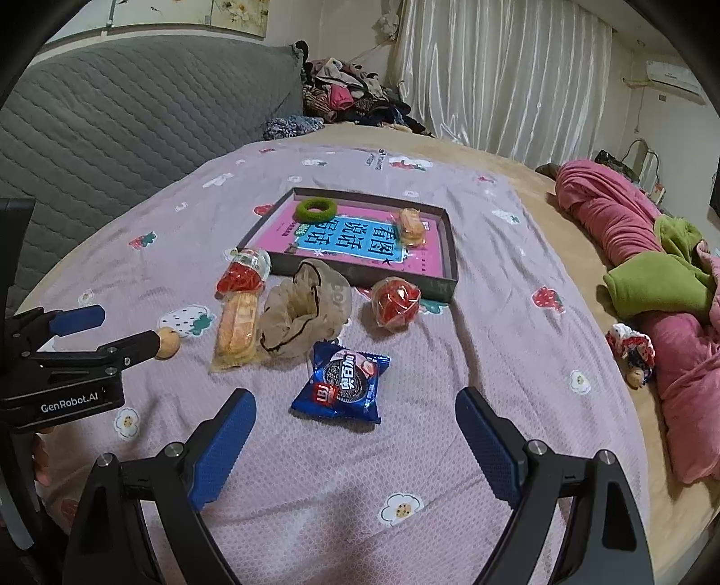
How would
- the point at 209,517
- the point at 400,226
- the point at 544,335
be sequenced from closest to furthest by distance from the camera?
the point at 209,517
the point at 544,335
the point at 400,226

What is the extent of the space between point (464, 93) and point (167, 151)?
2.406 meters

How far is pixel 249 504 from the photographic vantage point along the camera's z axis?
0.515 ft

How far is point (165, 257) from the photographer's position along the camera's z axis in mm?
364

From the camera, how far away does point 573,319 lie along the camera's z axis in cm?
33.7

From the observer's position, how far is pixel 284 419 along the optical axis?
0.695 feet

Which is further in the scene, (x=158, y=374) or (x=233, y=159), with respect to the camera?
(x=233, y=159)

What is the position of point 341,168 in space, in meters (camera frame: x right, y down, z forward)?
(-0.044, -0.393, 0.667)

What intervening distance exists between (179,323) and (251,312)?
104 mm

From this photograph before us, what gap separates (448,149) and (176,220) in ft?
4.057

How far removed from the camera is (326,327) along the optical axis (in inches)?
9.77

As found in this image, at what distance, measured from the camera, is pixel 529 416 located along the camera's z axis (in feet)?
0.727

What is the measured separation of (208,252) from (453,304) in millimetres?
371

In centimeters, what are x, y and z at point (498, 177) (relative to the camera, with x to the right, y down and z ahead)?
(52.8, -51.5, 84.3)

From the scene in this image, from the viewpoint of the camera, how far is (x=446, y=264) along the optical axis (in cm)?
39.5

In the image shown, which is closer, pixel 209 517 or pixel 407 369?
pixel 209 517

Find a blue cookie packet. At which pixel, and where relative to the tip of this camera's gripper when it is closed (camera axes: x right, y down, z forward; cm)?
[342, 383], offset (-1.4, 1.9, 9.1)

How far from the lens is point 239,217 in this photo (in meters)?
0.466
